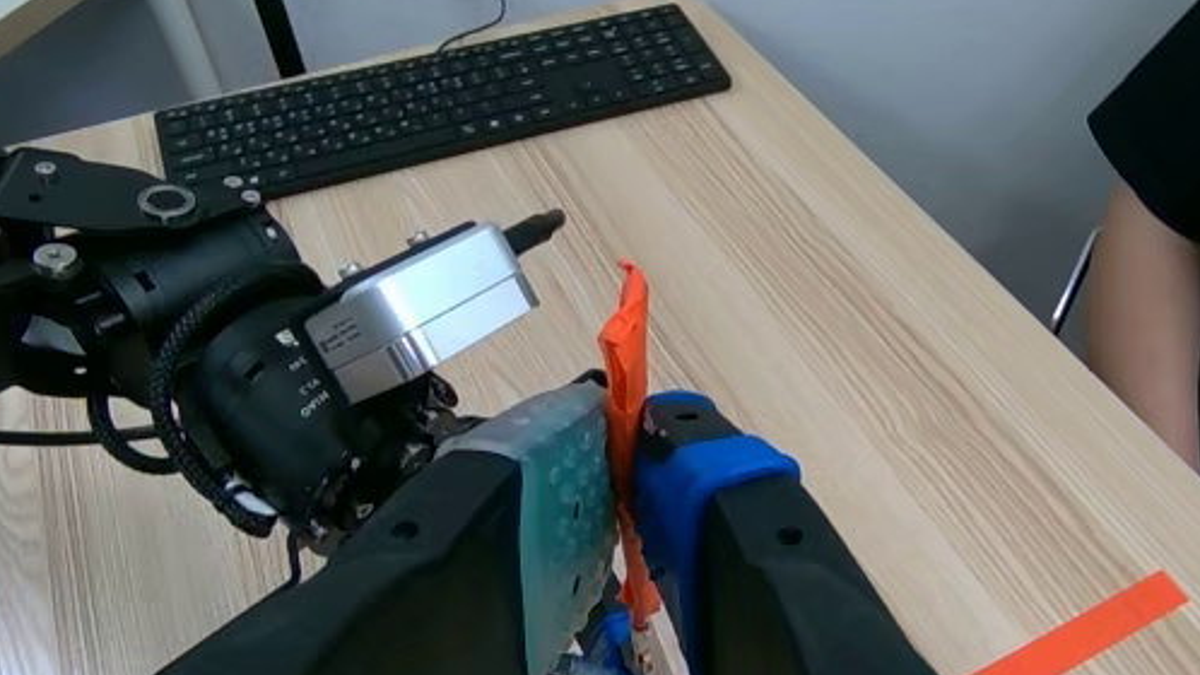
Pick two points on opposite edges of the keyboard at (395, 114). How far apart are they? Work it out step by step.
Actual span: about 42.1 cm
Opposite edges: (165, 166), (706, 45)
Span in pixels = sqrt((706 - 165)^2 + (166 - 45)^2) = 554 px
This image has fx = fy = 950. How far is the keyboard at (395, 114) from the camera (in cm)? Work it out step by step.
Depth = focal length * actual span / span in pixels = 950 * 42.1 / 554 = 72.2 cm
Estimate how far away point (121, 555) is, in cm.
48.3
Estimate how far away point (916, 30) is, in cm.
84.8
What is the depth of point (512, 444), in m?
0.106
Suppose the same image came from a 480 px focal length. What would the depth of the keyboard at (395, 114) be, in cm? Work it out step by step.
Depth = focal length * actual span / span in pixels = 480 * 42.1 / 554 = 36.5 cm
